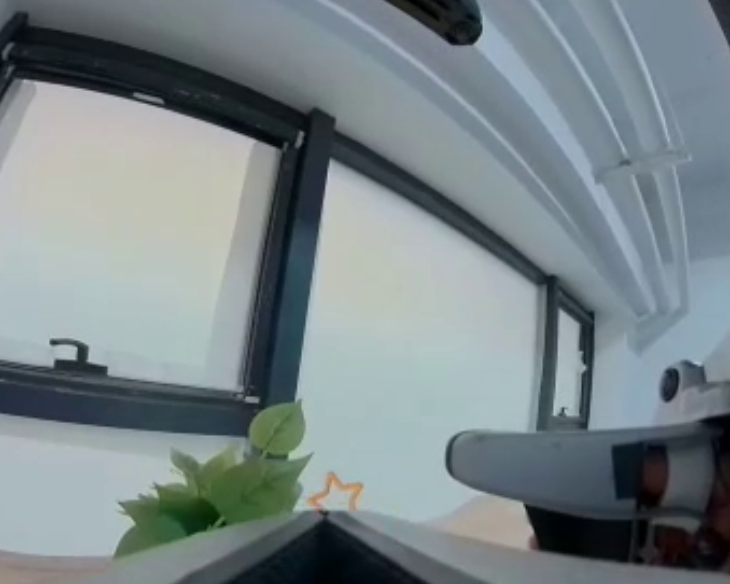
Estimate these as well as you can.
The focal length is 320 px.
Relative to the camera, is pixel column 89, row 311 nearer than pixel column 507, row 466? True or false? false
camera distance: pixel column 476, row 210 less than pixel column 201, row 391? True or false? false
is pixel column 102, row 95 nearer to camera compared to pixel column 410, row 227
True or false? true
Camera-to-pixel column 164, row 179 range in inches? 26.9 in
